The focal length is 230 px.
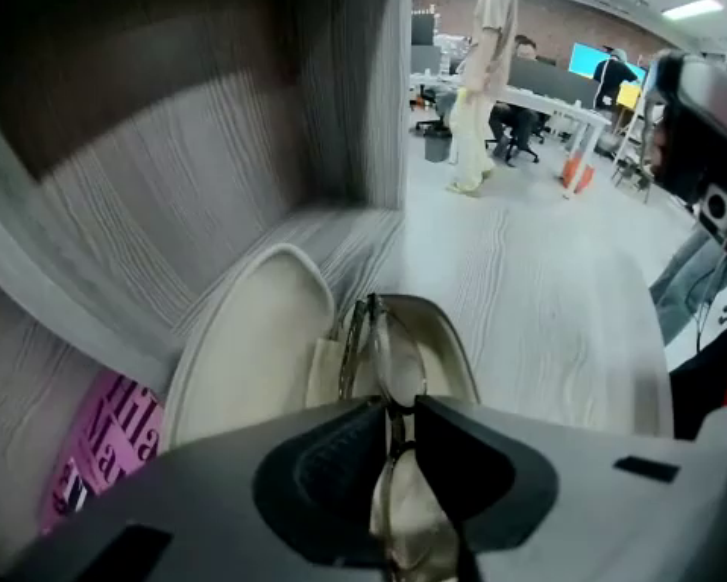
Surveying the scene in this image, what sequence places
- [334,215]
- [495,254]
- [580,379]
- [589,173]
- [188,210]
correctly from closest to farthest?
[580,379], [188,210], [495,254], [334,215], [589,173]

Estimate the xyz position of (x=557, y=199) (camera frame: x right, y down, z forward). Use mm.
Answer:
(1685, -801, 1485)

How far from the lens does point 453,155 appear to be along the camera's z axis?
6.552 ft

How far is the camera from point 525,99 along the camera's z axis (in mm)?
1124

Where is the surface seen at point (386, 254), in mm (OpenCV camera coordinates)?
(22, -36, 222)

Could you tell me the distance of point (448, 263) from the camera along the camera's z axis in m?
0.209

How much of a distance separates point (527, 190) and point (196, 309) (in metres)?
2.322

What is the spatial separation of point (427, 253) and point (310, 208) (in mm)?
158

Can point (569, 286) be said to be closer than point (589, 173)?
Yes

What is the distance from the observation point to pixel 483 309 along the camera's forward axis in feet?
0.577

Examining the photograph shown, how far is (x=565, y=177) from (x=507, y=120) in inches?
32.58

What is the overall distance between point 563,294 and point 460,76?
2158 mm

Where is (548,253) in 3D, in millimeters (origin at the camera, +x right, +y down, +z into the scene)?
(207, -42, 205)

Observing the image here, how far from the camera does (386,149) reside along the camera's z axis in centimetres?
21.6

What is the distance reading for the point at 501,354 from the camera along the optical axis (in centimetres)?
15.1

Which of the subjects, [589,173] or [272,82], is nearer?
[272,82]

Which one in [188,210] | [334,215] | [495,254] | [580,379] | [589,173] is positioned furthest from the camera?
[589,173]

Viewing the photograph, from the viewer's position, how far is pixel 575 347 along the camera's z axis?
0.461 feet

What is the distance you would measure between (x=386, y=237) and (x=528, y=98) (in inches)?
78.98

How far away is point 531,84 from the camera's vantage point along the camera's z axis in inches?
40.61

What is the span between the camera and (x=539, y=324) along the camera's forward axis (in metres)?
0.159

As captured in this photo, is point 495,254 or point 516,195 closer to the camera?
point 495,254

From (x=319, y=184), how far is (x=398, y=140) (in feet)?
0.411
